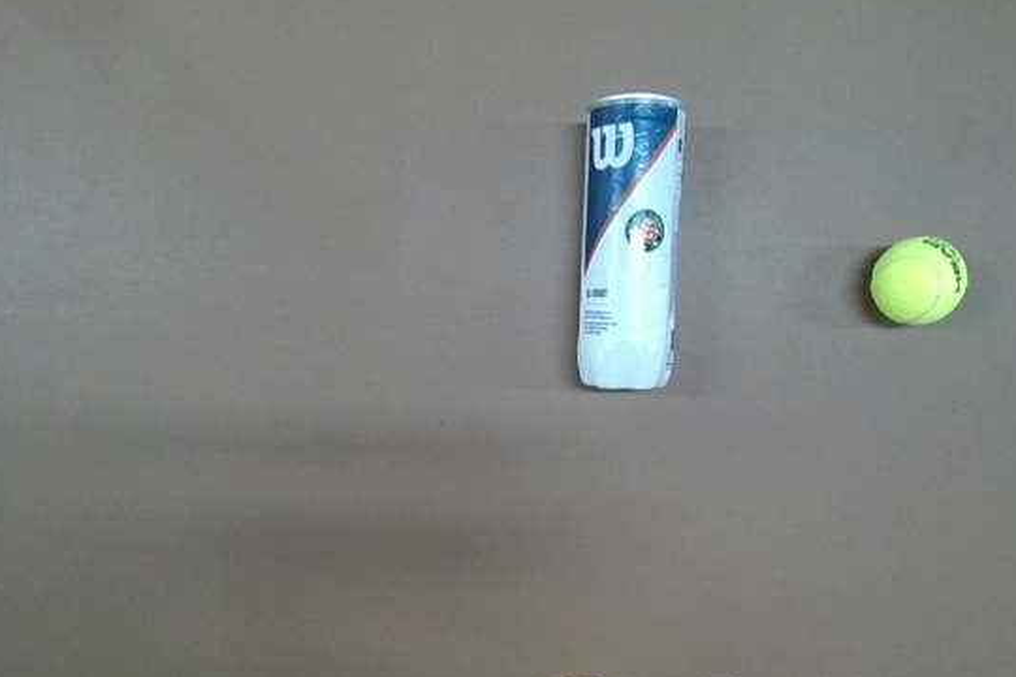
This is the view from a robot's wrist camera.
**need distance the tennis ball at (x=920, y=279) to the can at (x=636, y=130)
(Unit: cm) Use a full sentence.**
From the tennis ball at (x=920, y=279) to the can at (x=636, y=130) it is 23.8 cm.

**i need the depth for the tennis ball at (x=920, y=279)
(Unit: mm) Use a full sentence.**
The tennis ball at (x=920, y=279) sits 537 mm from the camera.

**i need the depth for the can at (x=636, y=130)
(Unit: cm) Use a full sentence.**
The can at (x=636, y=130) lies at roughly 51.2 cm from the camera.

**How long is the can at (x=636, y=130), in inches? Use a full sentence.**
Measured along its longest side, the can at (x=636, y=130) is about 8.2 in.

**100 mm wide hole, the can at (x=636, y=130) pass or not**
yes

